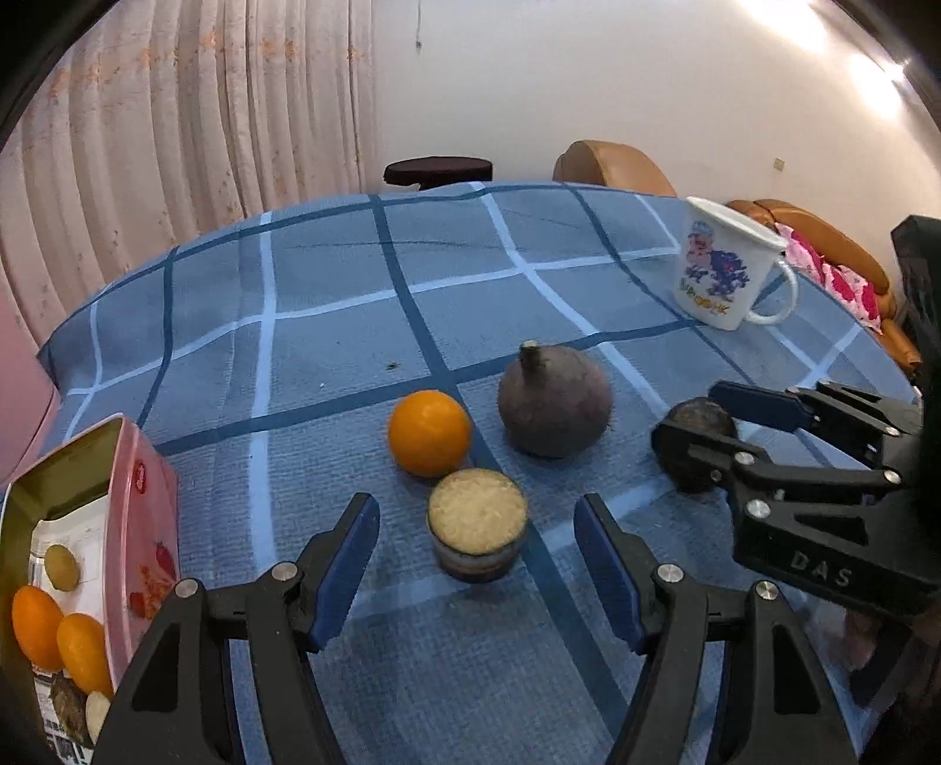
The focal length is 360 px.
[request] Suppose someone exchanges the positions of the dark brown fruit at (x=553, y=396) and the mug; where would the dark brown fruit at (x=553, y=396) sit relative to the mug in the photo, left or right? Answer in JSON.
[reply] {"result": "right"}
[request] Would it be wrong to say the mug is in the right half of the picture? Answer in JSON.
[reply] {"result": "no"}
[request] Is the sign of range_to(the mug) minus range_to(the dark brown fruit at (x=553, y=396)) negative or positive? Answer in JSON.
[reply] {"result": "positive"}
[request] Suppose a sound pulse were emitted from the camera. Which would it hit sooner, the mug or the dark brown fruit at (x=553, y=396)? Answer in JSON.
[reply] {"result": "the dark brown fruit"}
